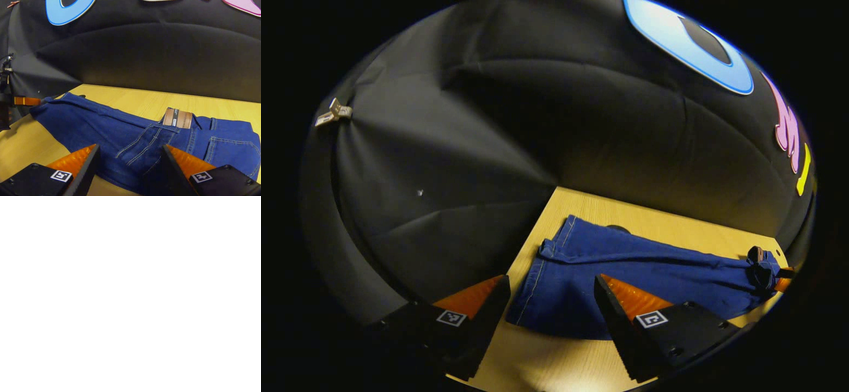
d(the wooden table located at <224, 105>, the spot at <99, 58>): 18.6 inches
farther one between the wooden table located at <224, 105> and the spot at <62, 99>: The spot at <62, 99>
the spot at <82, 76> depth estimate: 21.2 inches
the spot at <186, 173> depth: 3.0 inches
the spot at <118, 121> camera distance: 11.5 inches
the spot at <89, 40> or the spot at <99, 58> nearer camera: The spot at <89, 40>
